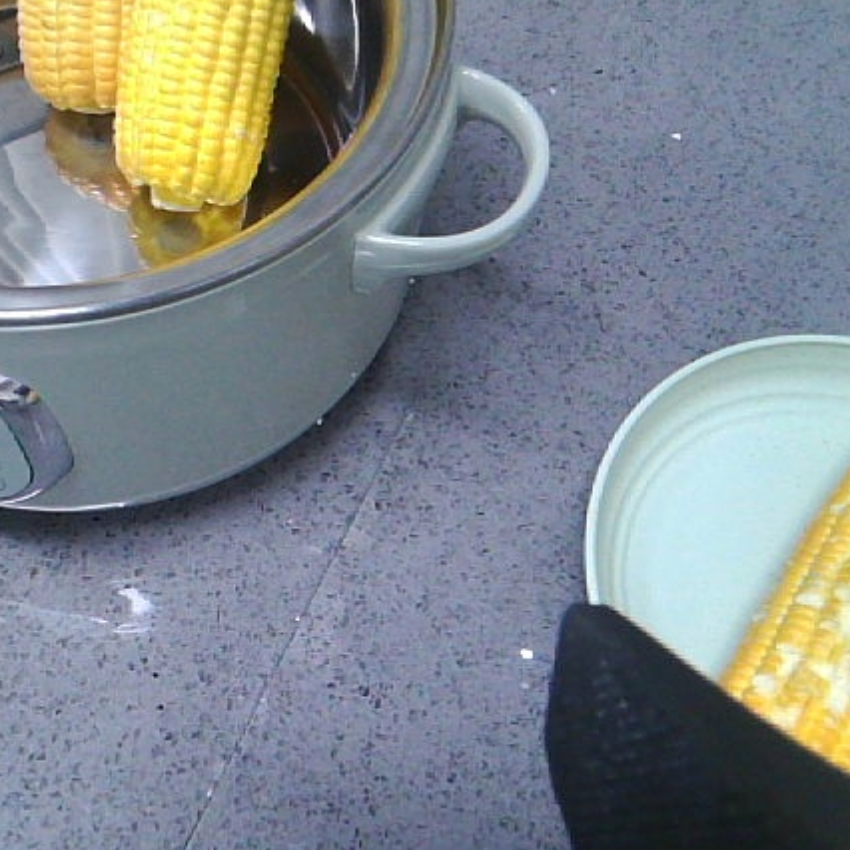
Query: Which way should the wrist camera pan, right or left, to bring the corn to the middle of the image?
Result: left
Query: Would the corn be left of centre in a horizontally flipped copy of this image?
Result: no
